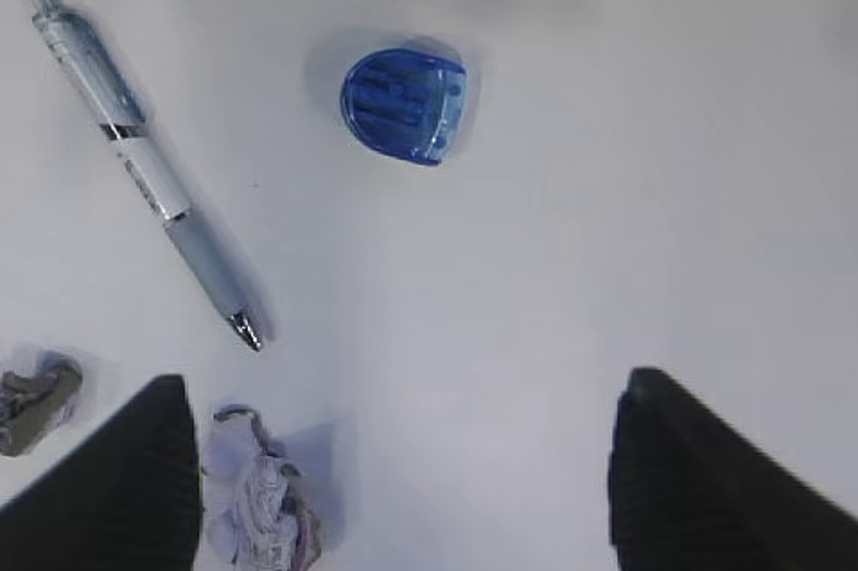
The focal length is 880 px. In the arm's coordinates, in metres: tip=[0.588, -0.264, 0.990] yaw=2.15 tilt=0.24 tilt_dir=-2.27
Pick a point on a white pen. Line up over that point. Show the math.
White pen: at (70, 38)
Where the gripper would land: (426, 175)
Error right in the image: about -0.122 m
Error up in the image: about 0.047 m
Image right, in the arm's axes = (cos(yaw), sin(yaw)) = (cos(2.15), sin(2.15)) = (-0.547, 0.837)
Image up, in the arm's axes = (-sin(yaw), cos(yaw)) = (-0.837, -0.547)
Move = error right * image right + error up * image up = -0.122 * (-0.547, 0.837) + 0.047 * (-0.837, -0.547) = (0.027, -0.128) m
Goal = tip + move = (0.588, -0.264) + (0.027, -0.128) = (0.615, -0.392) m
Length of the move = sqrt(0.027^2 + (-0.128)^2) = 0.131 m
Lined up to begin with (within 0.02 m)? 0.131 >= 0.02, so no
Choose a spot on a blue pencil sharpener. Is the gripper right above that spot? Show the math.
Blue pencil sharpener: at (401, 97)
Where the gripper would land: (426, 175)
Error right in the image: about -0.008 m
Error up in the image: about 0.028 m
Image right, in the arm's axes = (cos(yaw), sin(yaw)) = (cos(2.15), sin(2.15)) = (-0.547, 0.837)
Image up, in the arm's axes = (-sin(yaw), cos(yaw)) = (-0.837, -0.547)
Move = error right * image right + error up * image up = -0.008 * (-0.547, 0.837) + 0.028 * (-0.837, -0.547) = (-0.019, -0.022) m
Goal = tip + move = (0.588, -0.264) + (-0.019, -0.022) = (0.569, -0.286) m
Length of the move = sqrt((-0.019)^2 + (-0.022)^2) = 0.029 m
Lined up (within 0.02 m)? 0.029 >= 0.02, so no
